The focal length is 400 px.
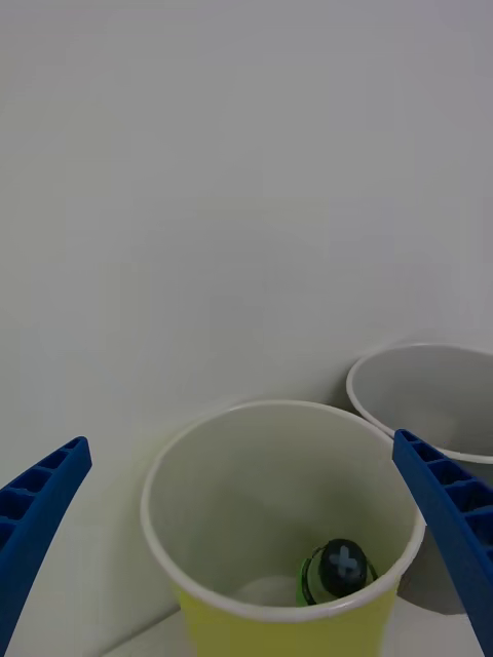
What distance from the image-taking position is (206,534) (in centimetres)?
39.5

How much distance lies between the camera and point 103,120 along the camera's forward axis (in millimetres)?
265

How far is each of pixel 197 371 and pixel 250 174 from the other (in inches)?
6.78

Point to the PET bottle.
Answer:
(336,571)

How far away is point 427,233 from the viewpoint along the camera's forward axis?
457 mm

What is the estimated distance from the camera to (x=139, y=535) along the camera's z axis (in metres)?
0.379

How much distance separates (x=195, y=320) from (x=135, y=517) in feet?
0.633

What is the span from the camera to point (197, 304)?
1.107 feet

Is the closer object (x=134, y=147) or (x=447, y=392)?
(x=134, y=147)

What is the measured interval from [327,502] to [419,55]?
17.62 inches

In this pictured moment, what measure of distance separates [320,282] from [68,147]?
0.247m

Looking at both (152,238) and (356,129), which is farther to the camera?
(356,129)

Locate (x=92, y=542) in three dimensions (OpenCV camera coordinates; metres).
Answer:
(-0.135, 0.189, 0.356)

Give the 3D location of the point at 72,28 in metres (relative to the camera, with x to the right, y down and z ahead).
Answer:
(-0.106, -0.185, 0.244)

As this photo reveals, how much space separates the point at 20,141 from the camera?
24.4 cm

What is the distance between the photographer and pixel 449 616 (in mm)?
419

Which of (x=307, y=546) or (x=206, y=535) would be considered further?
(x=307, y=546)

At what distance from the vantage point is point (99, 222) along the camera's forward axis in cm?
28.1
